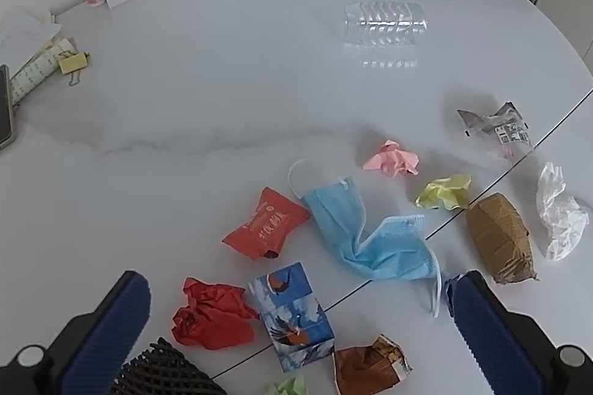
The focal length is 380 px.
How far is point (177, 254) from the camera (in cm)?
36.0
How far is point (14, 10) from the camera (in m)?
0.565
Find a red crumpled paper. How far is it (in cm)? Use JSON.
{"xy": [213, 314], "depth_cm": 29.6}
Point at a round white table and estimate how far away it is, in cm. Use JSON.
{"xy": [198, 98], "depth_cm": 47.5}
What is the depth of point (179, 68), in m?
0.510
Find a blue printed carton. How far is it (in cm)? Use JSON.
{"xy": [295, 317], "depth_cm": 29.4}
